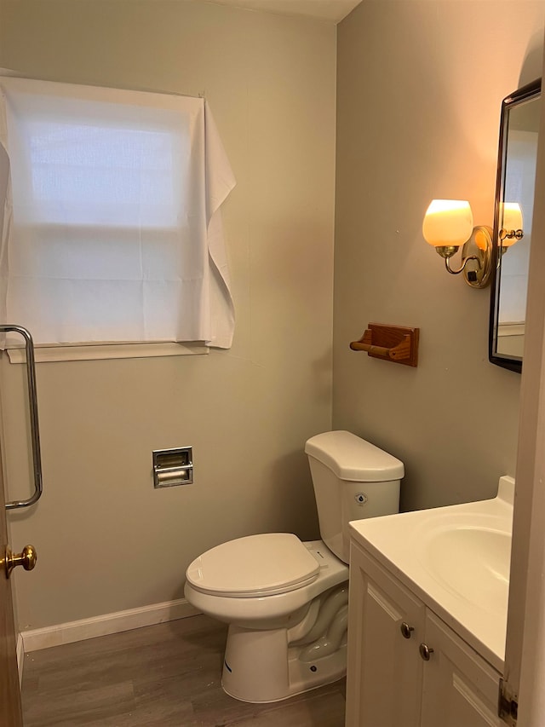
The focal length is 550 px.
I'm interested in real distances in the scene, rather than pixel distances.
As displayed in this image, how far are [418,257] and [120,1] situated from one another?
56.3 inches

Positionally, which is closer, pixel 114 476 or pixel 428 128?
pixel 428 128

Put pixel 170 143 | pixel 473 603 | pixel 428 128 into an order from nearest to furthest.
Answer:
pixel 473 603 < pixel 428 128 < pixel 170 143

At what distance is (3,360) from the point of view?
1.98 metres

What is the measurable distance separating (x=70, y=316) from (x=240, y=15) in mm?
1356

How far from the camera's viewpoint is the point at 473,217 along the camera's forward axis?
5.19ft

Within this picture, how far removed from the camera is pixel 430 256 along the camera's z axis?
1790 mm

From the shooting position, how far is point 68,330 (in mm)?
2045

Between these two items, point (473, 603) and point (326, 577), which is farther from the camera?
point (326, 577)

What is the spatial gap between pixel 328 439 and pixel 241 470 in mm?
482

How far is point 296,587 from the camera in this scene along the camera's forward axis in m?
1.83

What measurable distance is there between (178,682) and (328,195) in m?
2.03

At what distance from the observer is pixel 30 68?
6.30 ft

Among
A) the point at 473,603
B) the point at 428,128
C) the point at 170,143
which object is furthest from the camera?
the point at 170,143

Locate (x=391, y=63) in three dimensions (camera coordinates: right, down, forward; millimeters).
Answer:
(423, -1066, 1944)

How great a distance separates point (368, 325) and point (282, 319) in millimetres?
402

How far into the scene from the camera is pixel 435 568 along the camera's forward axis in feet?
4.19

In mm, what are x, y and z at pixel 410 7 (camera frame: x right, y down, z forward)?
(461, -1186, 1820)

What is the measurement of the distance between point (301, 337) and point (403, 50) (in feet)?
3.77

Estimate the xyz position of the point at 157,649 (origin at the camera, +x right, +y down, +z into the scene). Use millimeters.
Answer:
(-459, 1147, 2191)

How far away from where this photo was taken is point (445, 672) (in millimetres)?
1082

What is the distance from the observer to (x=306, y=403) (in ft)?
8.12
